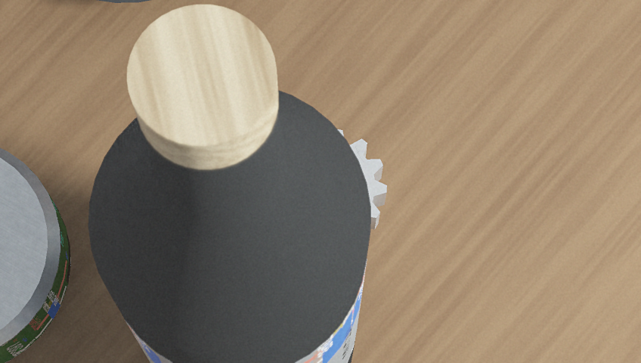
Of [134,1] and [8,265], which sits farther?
[134,1]

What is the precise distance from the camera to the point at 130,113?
2.100 ft

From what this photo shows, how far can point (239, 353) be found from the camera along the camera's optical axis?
426mm

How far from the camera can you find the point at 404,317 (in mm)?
619

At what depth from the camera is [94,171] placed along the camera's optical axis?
63.4 centimetres

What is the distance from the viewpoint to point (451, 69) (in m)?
0.646

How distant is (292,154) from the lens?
1.291ft

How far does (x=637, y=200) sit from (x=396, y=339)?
0.357 feet

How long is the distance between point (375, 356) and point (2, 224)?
0.482ft

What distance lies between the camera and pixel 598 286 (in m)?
0.623

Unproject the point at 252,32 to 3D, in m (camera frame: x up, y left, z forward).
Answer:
(0.030, 0.014, 0.329)

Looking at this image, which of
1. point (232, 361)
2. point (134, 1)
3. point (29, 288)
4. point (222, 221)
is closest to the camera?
point (222, 221)

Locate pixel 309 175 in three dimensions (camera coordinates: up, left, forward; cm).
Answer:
(0.2, 0.3, 40.1)

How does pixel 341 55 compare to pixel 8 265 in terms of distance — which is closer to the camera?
pixel 8 265

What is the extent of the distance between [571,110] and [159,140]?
0.340m

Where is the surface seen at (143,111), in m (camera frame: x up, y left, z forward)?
(0.014, 0.035, 0.324)

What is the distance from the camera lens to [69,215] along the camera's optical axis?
2.064 ft

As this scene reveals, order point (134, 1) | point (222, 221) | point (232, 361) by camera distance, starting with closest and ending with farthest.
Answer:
point (222, 221)
point (232, 361)
point (134, 1)

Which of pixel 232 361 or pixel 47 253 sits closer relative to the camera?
pixel 232 361

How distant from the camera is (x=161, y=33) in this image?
32.9cm

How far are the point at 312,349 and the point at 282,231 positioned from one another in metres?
0.074
